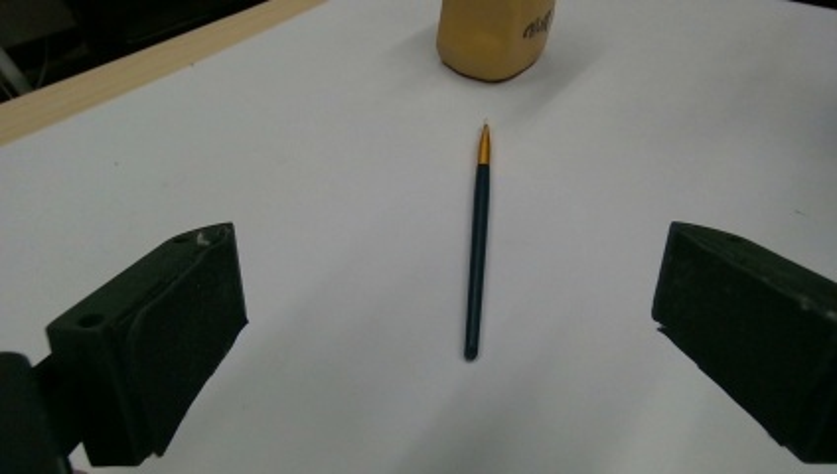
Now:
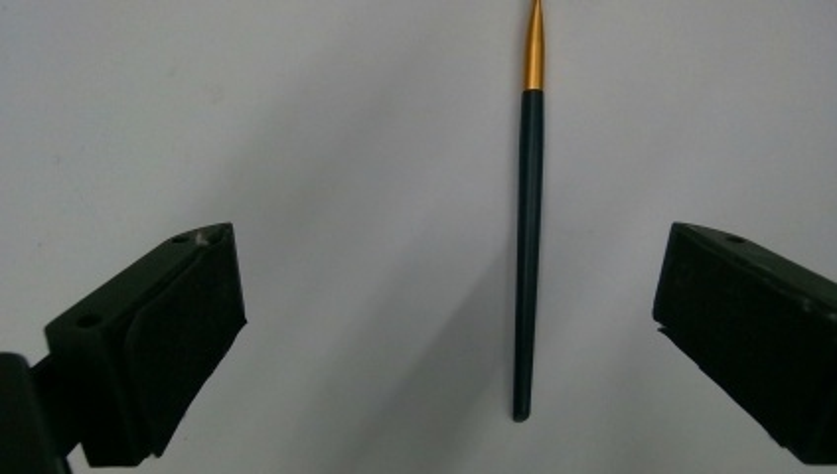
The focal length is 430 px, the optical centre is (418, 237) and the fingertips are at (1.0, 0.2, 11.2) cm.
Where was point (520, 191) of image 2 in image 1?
[474, 217]
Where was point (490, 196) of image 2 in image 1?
[453, 222]
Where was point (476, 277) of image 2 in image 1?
[439, 267]
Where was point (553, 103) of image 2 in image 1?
[498, 175]
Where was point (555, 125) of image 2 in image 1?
[499, 186]
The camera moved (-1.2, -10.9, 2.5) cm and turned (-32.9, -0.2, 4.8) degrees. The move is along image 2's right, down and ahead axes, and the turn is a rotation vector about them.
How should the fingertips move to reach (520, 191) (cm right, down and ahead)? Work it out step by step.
In image 1: (474, 217)
Lens distortion: small
Corrected for the turn = (474, 217) rotated by (32.9, 0.2, -4.8) degrees = (474, -77)
Shift in y = -77 - 191 = -268 px
Pixels from centre = -77 - 237 = -314 px
Depth = (focal length · move down - pixels from centre · move ahead) / shift = (430 · (-10.9) - (-314) · 2.5) / (-268) = (-4687 - (-785)) / (-268) = -3902 / (-268) = 14.6 cm
Right of the camera = (x - centre x) · depth / focal length = (520 - 418) · 14.6 / 430 = 3.5 cm
Down from the camera = (y - centre y) · depth / focal length = (191 - 237) · 14.6 / 430 = -1.6 cm
Offset = (right, down, depth) - fingertips = (3.5, -1.6, 14.6) - (1.0, 0.2, 11.2) = (2.5, -1.8, 3.4) cm
Would the fingertips close on that exact spot? no
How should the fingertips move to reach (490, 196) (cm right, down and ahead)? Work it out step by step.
In image 1: (453, 222)
Lens distortion: small
Corrected for the turn = (453, 222) rotated by (32.9, 0.2, -4.8) degrees = (449, -67)
Shift in y = -67 - 196 = -263 px
Pixels from centre = -67 - 237 = -304 px
Depth = (focal length · move down - pixels from centre · move ahead) / shift = (430 · (-10.9) - (-304) · 2.5) / (-263) = (-4687 - (-760)) / (-263) = -3927 / (-263) = 14.9 cm
Right of the camera = (x - centre x) · depth / focal length = (490 - 418) · 14.9 / 430 = 2.5 cm
Down from the camera = (y - centre y) · depth / focal length = (196 - 237) · 14.9 / 430 = -1.4 cm
Offset = (right, down, depth) - fingertips = (2.5, -1.4, 14.9) - (1.0, 0.2, 11.2) = (1.5, -1.6, 3.7) cm
Would the fingertips close on that exact spot? no
